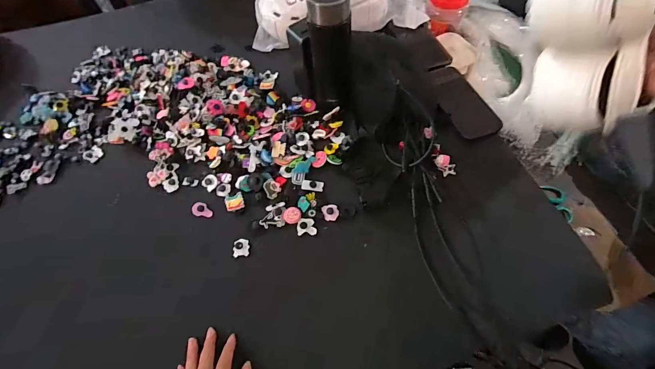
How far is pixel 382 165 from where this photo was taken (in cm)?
50.4

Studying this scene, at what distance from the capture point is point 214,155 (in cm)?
56.1

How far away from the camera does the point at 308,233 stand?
1.584ft

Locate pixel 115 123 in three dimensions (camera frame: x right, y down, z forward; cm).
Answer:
(-39.4, -11.4, 59.7)

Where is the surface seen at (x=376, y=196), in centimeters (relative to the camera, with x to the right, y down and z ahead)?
(7.5, 1.9, 48.8)

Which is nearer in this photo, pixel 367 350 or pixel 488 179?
pixel 367 350

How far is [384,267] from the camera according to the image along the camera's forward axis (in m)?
0.457

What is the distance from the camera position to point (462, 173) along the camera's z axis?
512 mm

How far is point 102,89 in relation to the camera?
2.152ft

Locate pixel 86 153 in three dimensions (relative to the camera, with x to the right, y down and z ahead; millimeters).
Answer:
(-437, -56, 584)

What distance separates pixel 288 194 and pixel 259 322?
19.1 cm

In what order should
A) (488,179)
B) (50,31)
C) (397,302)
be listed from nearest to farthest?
(397,302)
(488,179)
(50,31)

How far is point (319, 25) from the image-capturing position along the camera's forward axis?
463mm

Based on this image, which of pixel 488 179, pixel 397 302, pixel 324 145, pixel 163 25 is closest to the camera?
pixel 397 302

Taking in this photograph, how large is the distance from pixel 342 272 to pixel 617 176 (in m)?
0.535

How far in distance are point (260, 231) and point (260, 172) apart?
0.099 meters

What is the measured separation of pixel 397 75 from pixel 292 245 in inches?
12.90

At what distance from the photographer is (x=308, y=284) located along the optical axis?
0.455 meters

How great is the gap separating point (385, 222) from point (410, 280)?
0.088m

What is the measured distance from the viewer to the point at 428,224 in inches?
18.80

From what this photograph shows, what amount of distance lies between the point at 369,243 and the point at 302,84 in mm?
329

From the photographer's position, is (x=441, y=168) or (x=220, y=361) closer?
(x=220, y=361)
